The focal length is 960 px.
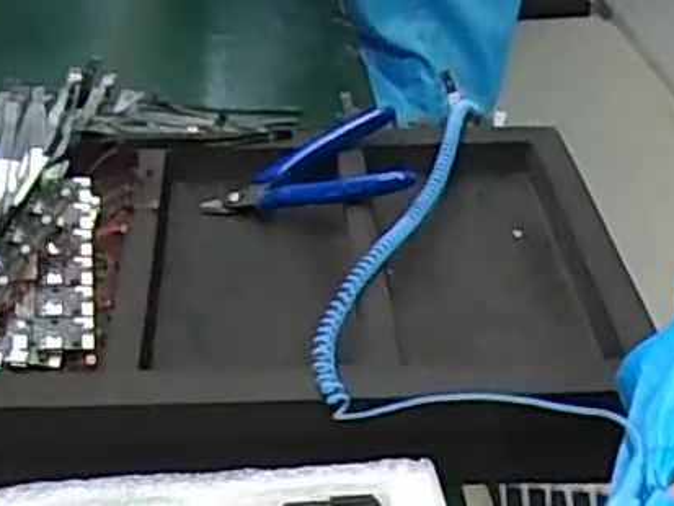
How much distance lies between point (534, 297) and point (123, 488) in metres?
0.231

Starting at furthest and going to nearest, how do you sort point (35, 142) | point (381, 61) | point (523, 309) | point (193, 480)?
point (381, 61), point (35, 142), point (523, 309), point (193, 480)

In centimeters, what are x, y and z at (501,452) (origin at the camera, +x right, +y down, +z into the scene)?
(7.6, 9.2, 44.5)

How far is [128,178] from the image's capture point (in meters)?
0.527

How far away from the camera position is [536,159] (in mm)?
586

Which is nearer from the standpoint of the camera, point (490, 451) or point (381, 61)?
point (490, 451)

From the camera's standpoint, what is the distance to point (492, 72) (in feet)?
3.828

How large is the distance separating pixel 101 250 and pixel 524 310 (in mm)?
221

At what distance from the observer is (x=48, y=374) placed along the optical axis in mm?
412

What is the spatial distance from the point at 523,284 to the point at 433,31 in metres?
0.584

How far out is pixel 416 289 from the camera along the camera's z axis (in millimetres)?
488

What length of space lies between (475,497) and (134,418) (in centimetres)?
16.4

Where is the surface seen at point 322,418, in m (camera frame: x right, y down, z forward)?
(-0.006, 0.071, 0.414)

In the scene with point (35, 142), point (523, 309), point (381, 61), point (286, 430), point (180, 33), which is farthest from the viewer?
point (180, 33)

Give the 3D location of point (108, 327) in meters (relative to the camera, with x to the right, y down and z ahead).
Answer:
(-0.110, 0.036, 0.459)

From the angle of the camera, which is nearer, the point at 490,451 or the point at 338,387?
the point at 338,387

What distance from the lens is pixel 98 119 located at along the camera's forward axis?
57.6cm

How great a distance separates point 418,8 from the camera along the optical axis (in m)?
0.989

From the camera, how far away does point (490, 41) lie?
114.3 centimetres

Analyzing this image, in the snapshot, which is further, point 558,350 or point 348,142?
point 348,142

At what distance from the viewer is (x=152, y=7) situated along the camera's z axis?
1063mm

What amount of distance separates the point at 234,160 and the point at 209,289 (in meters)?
0.095

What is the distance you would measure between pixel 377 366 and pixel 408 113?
2.129ft
